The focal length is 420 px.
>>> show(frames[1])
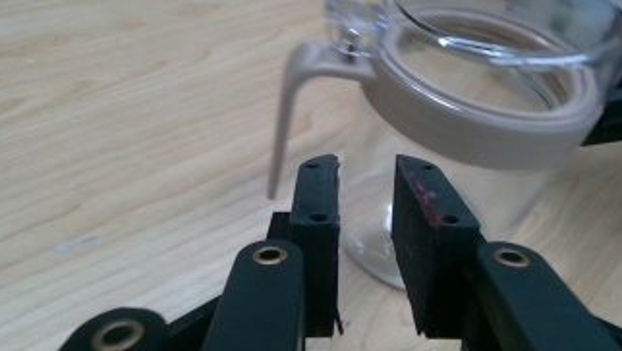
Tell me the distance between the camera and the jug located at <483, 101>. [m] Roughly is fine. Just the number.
0.12
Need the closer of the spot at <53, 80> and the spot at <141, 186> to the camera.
spot at <141, 186>
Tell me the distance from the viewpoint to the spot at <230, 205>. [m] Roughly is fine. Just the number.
0.20
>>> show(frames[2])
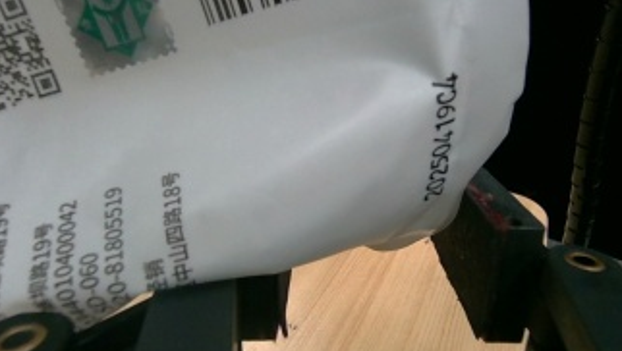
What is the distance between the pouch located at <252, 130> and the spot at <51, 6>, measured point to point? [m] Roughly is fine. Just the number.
0.04
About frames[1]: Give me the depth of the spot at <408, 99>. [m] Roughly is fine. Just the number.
0.12
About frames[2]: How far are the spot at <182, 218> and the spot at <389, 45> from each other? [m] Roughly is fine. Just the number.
0.04
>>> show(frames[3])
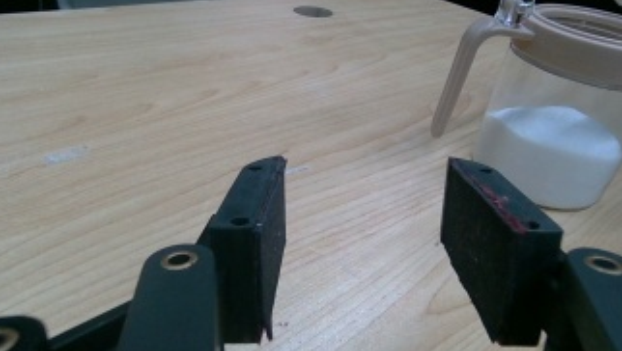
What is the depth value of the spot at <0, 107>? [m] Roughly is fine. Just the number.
0.27
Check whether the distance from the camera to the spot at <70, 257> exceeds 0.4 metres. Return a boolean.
False
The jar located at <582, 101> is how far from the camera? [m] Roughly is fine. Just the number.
0.20
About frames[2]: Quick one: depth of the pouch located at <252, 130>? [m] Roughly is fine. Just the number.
0.07
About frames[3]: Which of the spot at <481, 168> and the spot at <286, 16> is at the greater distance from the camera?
spot at <286, 16>
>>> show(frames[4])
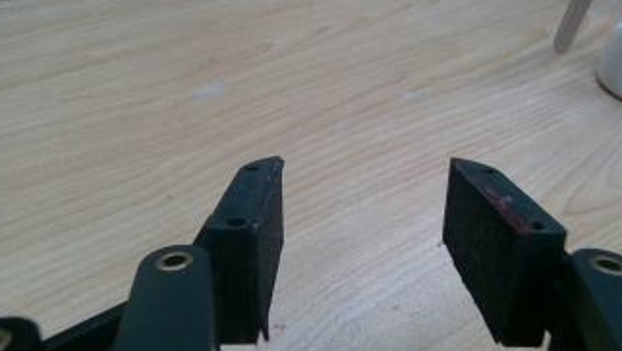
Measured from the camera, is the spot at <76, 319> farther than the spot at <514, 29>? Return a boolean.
False
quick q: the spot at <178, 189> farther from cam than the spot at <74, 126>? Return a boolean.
False
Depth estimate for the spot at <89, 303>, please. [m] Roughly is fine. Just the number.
0.16
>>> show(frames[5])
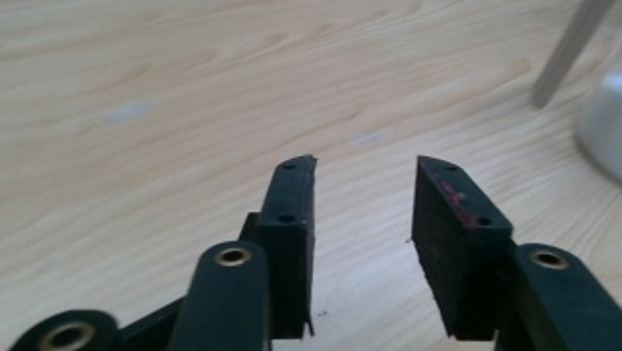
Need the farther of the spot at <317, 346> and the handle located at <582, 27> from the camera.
handle located at <582, 27>
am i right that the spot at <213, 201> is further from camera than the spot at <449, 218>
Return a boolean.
True
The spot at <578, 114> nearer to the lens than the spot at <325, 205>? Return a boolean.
False
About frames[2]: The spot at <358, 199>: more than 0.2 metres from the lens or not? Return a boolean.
False
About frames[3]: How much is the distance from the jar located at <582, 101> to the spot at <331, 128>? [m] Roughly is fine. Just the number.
0.15
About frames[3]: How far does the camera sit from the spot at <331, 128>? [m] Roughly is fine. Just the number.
0.28
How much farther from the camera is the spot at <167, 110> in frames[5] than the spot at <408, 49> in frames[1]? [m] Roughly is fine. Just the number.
0.10
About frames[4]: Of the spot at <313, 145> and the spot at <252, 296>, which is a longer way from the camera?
spot at <313, 145>
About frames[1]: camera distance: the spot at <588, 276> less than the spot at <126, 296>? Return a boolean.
False
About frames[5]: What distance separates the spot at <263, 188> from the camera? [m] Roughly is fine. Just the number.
0.19
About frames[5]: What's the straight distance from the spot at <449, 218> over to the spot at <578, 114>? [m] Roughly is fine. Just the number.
0.20
